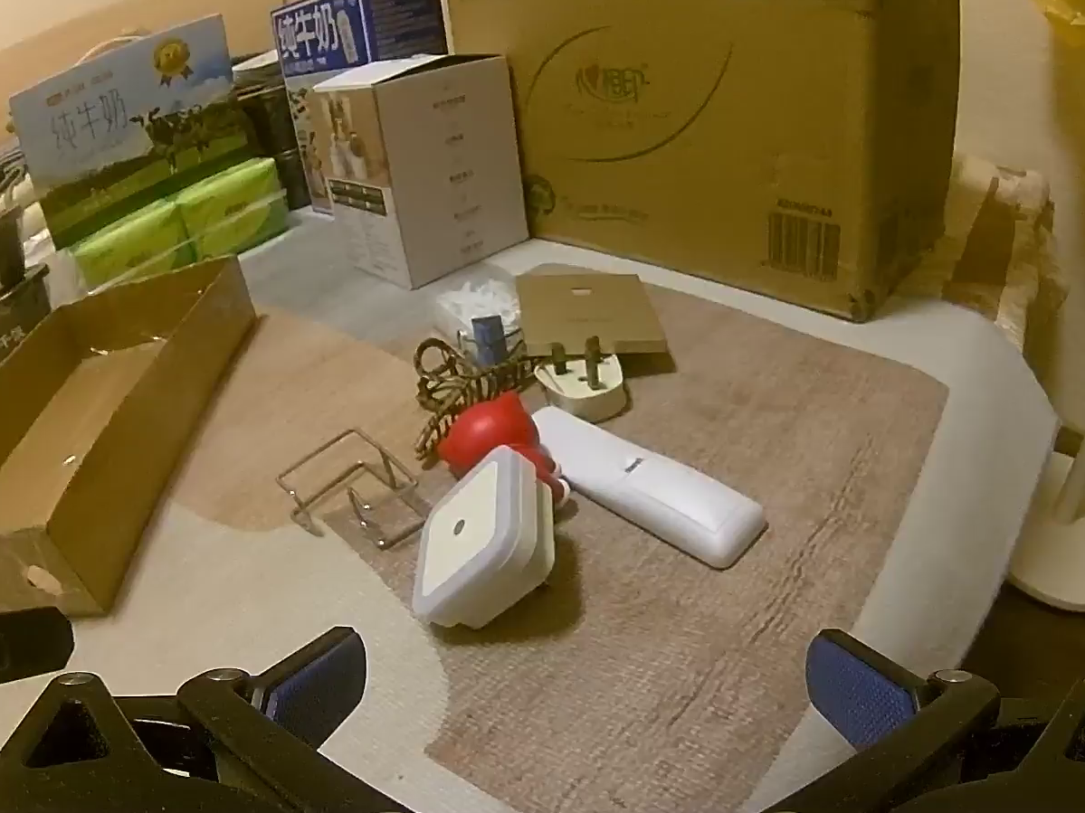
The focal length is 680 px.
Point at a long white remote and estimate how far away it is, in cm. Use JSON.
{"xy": [656, 493], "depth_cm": 31.3}
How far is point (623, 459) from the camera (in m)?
0.334
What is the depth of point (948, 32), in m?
0.413
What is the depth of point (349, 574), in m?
0.311
